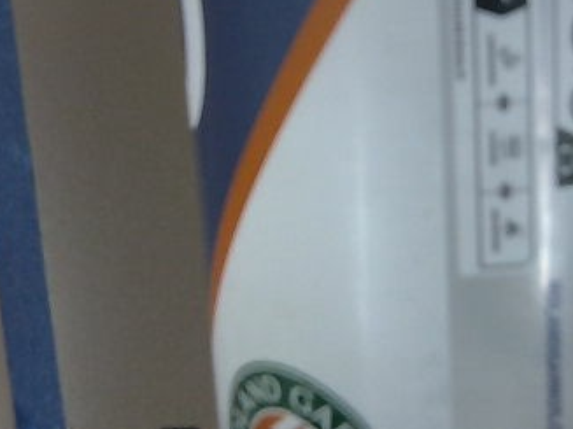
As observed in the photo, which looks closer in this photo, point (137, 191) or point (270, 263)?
point (270, 263)

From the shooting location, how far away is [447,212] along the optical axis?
0.306 ft

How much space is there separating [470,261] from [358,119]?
2.1 cm

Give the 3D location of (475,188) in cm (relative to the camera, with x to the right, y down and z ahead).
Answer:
(2.2, -0.3, 9.2)

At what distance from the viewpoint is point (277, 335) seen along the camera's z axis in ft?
0.35

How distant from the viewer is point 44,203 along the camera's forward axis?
0.17 meters

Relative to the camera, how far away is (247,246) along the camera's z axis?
0.11 m

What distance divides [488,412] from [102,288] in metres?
0.10

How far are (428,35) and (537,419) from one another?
0.05 metres

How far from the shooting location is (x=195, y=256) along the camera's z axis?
0.569 ft

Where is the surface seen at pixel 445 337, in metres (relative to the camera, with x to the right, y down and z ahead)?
(0.019, 0.015, 0.097)

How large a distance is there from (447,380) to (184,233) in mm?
86

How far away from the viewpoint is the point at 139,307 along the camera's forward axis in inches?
6.95

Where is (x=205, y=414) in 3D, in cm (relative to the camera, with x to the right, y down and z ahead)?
(-1.7, 4.3, 18.2)

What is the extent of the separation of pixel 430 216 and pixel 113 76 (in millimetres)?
92

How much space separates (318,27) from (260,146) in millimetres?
17

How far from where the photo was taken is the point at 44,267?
0.17 m

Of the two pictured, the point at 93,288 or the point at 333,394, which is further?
the point at 93,288

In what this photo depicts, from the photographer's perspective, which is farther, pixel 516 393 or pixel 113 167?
pixel 113 167

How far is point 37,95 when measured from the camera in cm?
16.6

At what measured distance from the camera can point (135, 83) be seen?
16.5 cm
